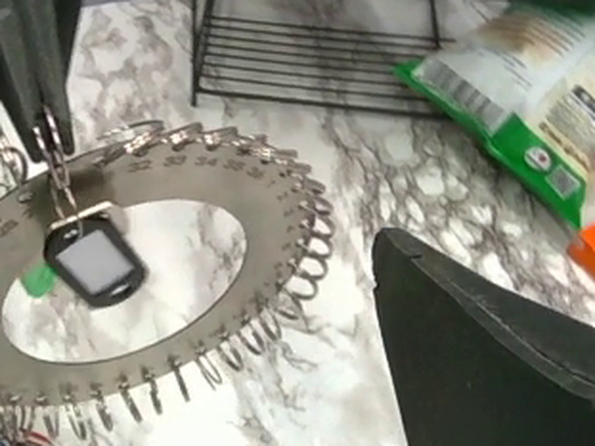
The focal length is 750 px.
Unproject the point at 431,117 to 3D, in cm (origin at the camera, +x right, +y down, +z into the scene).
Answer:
(11.3, -9.1, 66.1)

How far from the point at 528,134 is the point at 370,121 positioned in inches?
5.16

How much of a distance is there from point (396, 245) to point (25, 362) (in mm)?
147

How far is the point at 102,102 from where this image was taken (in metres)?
0.64

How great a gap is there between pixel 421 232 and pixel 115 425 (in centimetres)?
26.6

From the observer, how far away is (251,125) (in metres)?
0.64

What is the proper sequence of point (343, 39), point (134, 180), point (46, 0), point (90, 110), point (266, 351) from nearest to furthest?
point (46, 0) → point (134, 180) → point (266, 351) → point (90, 110) → point (343, 39)

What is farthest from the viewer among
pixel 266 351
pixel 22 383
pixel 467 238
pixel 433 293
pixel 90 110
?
pixel 90 110

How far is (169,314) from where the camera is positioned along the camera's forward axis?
1.718ft

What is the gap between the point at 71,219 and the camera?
0.638 feet

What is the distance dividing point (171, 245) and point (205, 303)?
0.05 meters

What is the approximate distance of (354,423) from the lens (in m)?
0.49

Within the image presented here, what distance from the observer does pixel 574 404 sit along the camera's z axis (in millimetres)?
79

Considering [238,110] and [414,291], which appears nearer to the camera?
[414,291]

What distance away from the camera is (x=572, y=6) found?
1.909 ft

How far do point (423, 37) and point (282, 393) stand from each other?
1.255ft

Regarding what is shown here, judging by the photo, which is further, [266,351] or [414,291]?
[266,351]

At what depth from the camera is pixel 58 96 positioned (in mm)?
185

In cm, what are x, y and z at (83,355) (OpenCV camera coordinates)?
(-14.3, 8.8, 49.7)

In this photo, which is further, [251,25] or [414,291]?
[251,25]

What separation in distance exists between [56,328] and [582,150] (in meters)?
0.40

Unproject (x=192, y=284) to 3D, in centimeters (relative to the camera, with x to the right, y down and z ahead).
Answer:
(-7.6, 4.4, 54.0)

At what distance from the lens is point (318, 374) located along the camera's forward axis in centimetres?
51.2
